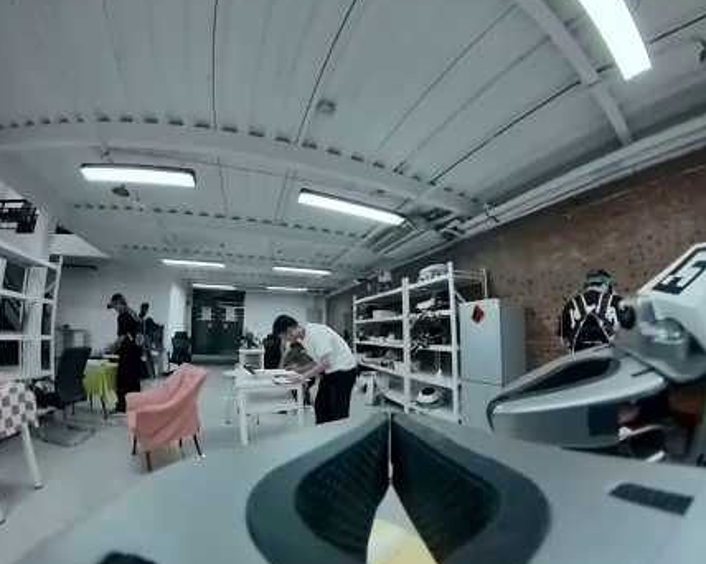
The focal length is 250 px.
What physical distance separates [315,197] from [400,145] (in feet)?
3.085

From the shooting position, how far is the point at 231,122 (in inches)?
73.72

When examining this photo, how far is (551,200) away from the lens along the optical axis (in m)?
2.015

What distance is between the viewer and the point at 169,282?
5.419 metres

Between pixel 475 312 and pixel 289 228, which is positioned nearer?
pixel 475 312

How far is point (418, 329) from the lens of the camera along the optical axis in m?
3.598

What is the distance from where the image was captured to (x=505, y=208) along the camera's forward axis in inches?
92.79

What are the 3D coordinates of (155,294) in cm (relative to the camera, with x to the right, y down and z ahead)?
(-470.0, 24.5, 526.7)

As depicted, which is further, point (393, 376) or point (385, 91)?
point (393, 376)

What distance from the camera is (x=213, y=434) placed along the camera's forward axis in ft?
8.328

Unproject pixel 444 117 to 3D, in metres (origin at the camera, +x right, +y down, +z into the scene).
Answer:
(0.708, -1.360, 1.752)

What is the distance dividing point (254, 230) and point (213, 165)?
1.467 meters

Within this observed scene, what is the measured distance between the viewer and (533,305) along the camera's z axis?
2.319 metres

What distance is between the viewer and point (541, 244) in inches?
88.85

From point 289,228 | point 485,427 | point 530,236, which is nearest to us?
point 485,427

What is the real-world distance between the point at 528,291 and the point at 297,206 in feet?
10.320

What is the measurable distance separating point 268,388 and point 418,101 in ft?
8.483
